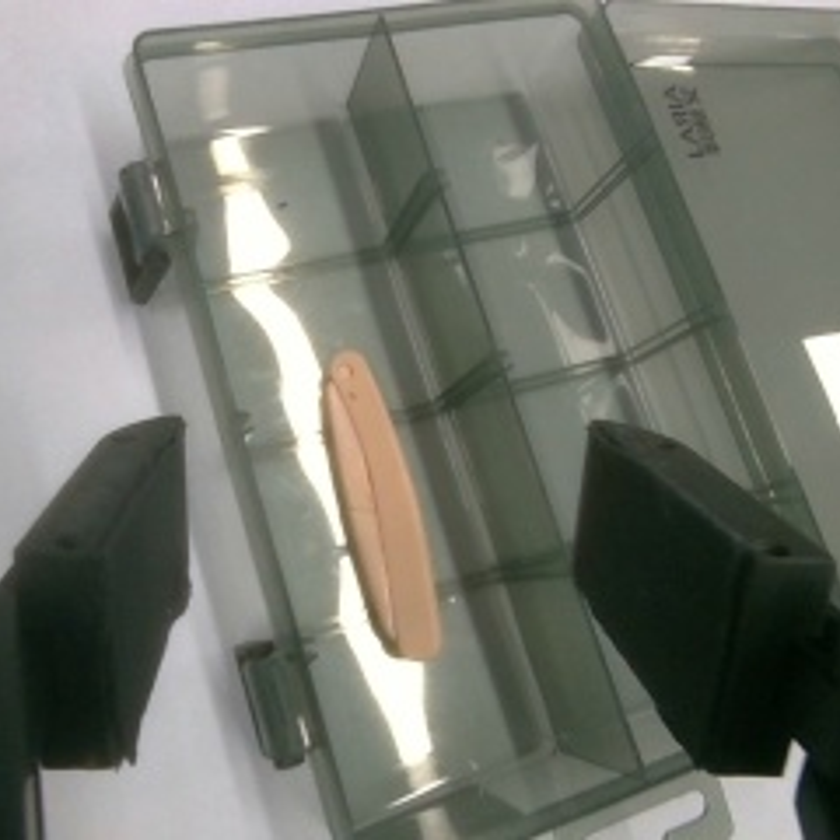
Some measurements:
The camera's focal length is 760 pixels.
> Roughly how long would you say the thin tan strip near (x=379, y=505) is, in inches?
3.2 inches
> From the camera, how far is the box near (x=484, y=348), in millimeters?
181 millimeters
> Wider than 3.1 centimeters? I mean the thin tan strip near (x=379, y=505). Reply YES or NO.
NO
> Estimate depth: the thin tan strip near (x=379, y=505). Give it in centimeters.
19.3 centimeters
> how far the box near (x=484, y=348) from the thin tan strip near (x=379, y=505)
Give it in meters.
0.047 meters
